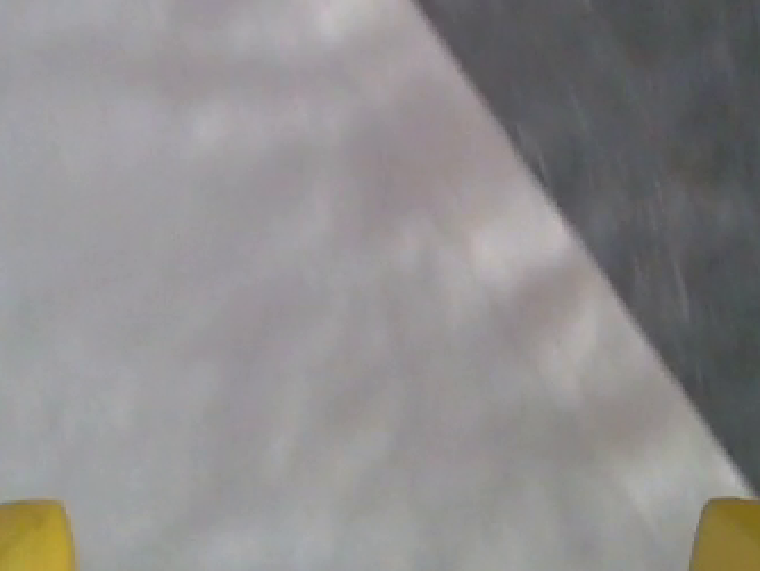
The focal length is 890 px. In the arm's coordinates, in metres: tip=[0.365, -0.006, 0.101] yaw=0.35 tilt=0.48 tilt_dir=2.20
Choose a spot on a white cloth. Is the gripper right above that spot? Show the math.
White cloth: at (76, 178)
Where the gripper would land: (443, 382)
Error right in the image ~ -0.076 m
Error up in the image ~ 0.042 m
Image right, in the arm's axes = (cos(yaw), sin(yaw)) = (cos(0.35), sin(0.35)) = (0.939, 0.343)
Image up, in the arm's axes = (-sin(yaw), cos(yaw)) = (-0.343, 0.939)
Move = error right * image right + error up * image up = -0.076 * (0.939, 0.343) + 0.042 * (-0.343, 0.939) = (-0.086, 0.013) m
New position = tip + move = (0.365, -0.006) + (-0.086, 0.013) = (0.279, 0.007) m
Length of the move = sqrt((-0.086)**2 + 0.013**2) = 0.087 m
Lined up (within 0.02 m)? 0.087 >= 0.02, so no
